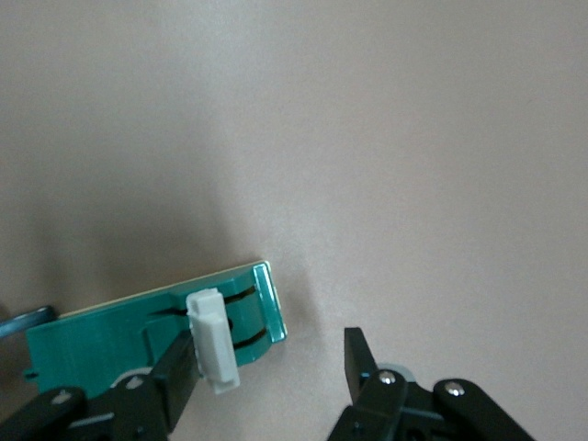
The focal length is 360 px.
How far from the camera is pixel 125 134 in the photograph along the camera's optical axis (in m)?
0.210

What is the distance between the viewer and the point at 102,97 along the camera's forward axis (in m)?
0.209

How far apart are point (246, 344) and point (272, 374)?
0.057m

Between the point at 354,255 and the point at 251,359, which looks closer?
the point at 251,359

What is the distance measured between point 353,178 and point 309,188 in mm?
30

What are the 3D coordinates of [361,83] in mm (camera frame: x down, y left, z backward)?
(-94, -44, -240)

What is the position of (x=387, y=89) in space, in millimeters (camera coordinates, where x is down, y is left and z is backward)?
(-91, -62, -243)

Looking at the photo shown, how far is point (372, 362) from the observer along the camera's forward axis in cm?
12.6

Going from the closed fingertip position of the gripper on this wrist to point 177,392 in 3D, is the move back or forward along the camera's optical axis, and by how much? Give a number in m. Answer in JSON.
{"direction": "back", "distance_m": 0.038}

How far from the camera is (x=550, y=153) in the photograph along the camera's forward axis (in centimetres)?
26.1

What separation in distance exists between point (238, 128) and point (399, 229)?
0.123m

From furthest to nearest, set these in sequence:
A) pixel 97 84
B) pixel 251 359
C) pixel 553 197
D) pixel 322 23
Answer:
pixel 553 197 → pixel 322 23 → pixel 97 84 → pixel 251 359

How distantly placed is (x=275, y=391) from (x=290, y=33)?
0.747 feet

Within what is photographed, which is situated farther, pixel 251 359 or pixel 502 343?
pixel 502 343

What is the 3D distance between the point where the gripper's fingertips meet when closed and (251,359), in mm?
11

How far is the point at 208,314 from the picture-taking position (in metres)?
0.141

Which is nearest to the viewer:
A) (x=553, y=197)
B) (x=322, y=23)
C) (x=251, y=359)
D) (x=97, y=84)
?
(x=251, y=359)

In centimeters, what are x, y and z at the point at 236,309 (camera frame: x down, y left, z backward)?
(4.1, 2.8, -16.6)

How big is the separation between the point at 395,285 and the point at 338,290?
3.9 cm

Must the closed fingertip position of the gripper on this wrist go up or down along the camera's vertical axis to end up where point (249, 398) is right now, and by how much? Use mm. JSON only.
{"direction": "down", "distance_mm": 45}

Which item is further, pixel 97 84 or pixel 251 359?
pixel 97 84

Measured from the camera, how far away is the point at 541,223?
10.03 inches

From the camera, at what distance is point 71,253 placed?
0.199 m

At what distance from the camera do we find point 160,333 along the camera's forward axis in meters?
0.171

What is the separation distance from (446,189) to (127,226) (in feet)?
0.676

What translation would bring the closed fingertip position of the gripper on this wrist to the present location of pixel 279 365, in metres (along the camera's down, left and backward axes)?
(0.027, -0.001, -0.050)

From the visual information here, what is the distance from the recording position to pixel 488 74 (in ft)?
0.846
